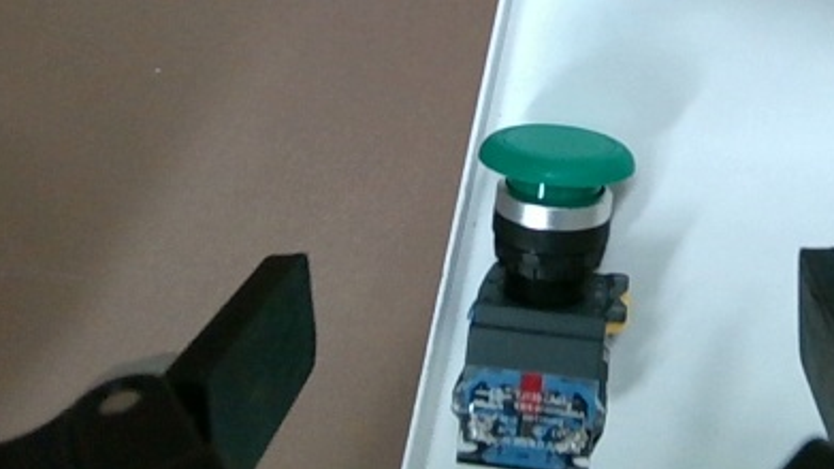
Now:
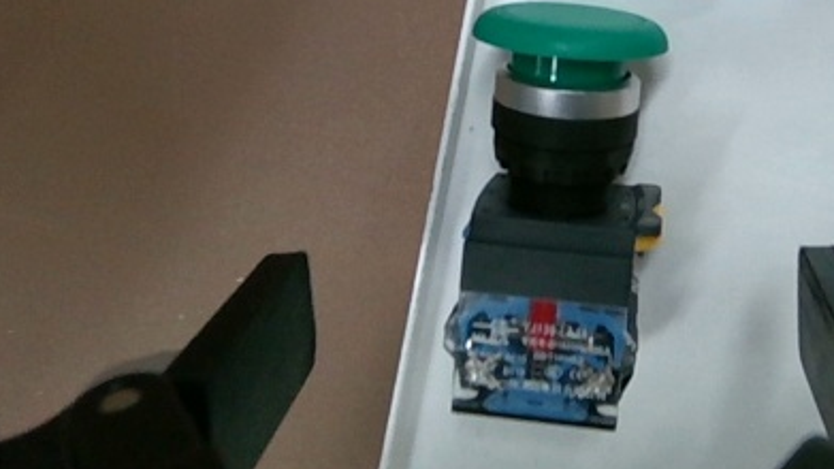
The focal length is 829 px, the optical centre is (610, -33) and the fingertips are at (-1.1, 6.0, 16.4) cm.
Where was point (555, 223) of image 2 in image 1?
[542, 311]
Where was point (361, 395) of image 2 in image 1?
[376, 433]
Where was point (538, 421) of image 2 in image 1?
out of view
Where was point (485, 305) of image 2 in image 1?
[485, 377]
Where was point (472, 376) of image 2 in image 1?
[473, 433]
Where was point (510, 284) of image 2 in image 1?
[505, 360]
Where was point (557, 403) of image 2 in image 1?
[541, 457]
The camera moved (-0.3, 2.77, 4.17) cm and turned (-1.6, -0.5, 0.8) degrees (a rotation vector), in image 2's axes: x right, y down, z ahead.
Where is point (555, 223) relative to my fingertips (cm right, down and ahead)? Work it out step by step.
In image 1: (542, 311)
Lens distortion: small
Corrected for the turn = (542, 311) rotated by (1.6, 0.5, -0.8) degrees = (555, 285)
Disparity in y = 285 − 223 = 62 px
Pixels from centre = 285 − (-33) = 318 px
Depth = (focal length × move down − pixels from centre × move ahead) / disparity = (829 × 2.77 − 318 × 4.17) / 62 = (2296.33 − 1326.06) / 62 = 970.27 / 62 = 15.6 cm
Right of the camera = (x − centre x) × depth / focal length = (555 − 610) × 15.6 / 829 = -1.0 cm
Down from the camera = (y − centre y) × depth / focal length = (223 − (-33)) × 15.6 / 829 = 4.8 cm
Offset = (right, down, depth) − fingertips = (-1.0, 4.8, 15.6) − (-1.1, 6.0, 16.4) = (0.1, -1.2, -0.8) cm
Between the fingers? maybe
